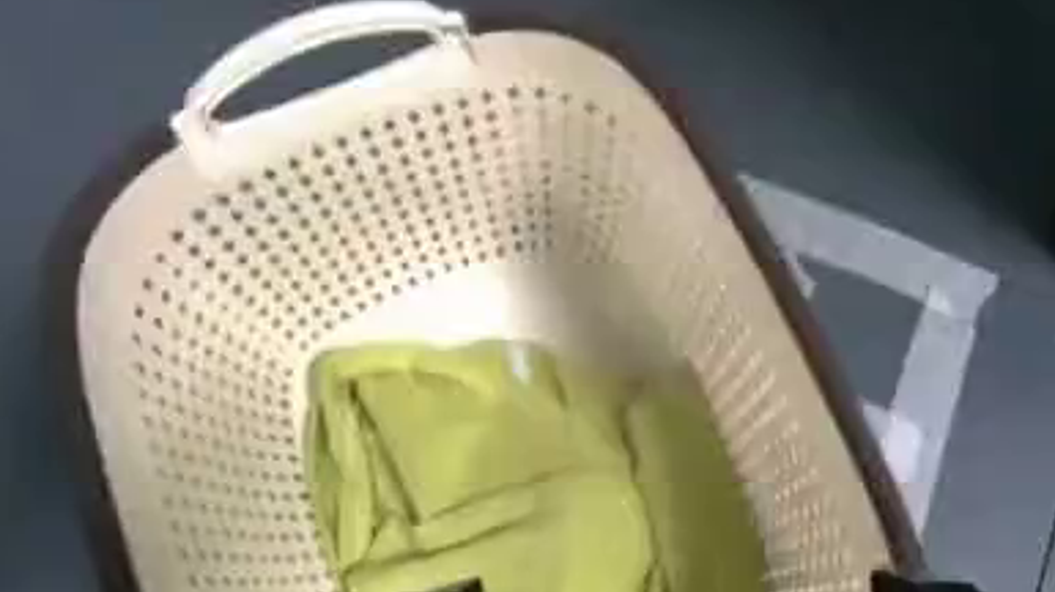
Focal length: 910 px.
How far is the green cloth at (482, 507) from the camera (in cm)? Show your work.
True size ≈ 27.1 cm
Edges: (316, 507), (746, 507)
Size in the image = 746 − 316 = 430 px
Depth = focal length × true size ÷ size in the image = 910 × 27.1 ÷ 430 = 57.4 cm
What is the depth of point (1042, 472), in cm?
62.3
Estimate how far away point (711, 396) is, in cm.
54.4
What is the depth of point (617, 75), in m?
0.436
